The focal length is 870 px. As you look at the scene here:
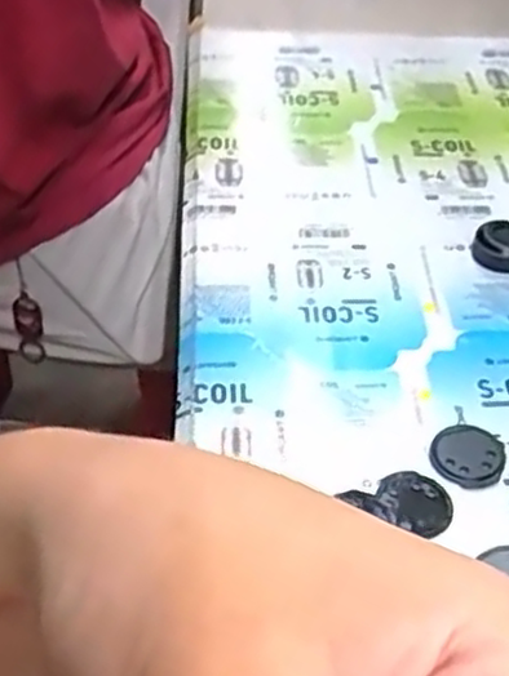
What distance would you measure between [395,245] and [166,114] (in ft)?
1.23

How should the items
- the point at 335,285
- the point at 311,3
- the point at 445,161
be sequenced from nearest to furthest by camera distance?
the point at 335,285, the point at 445,161, the point at 311,3

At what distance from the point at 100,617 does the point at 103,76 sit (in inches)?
25.15

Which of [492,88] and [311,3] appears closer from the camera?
[492,88]

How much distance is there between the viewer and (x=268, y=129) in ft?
1.75

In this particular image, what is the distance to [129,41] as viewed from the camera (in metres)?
0.76

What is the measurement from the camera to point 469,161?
496 mm

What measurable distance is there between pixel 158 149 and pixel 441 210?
34.2 cm

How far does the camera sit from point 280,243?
1.448 ft

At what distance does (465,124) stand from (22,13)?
1.019 ft

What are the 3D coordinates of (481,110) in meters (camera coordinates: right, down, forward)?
(0.137, -0.137, 0.535)

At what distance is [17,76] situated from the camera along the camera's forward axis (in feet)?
2.13

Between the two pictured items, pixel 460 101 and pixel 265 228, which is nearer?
pixel 265 228

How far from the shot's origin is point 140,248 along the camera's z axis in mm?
731

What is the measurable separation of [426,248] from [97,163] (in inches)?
14.43

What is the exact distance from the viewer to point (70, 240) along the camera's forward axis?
72.2 cm

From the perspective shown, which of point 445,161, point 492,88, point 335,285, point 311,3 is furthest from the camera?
point 311,3

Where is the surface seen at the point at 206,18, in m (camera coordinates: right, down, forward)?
(-0.033, -0.217, 0.617)

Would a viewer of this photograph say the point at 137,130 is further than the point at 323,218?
Yes

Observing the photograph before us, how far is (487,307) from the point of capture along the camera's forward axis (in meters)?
0.41

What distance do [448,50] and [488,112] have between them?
76mm

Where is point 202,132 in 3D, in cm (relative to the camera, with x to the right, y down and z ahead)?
(-3.0, -11.9, 51.9)

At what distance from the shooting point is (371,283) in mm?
425
